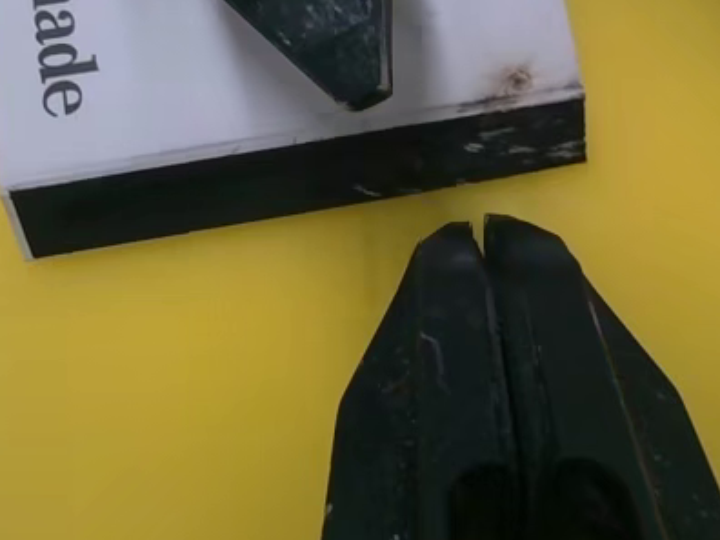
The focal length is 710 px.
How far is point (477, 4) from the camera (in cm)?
10.9
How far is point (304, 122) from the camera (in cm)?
10.3
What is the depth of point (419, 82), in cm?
10.6
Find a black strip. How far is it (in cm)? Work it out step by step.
Position in the image: (173, 199)
Edges: (22, 225), (583, 131)
Apparent span = sqrt((583 - 22)^2 + (225 - 131)^2) = 569 px
Physical span: about 8.5 cm
Distance from the camera = focal length * physical span / apparent span = 710 * 8.5 / 569 = 10.6 cm
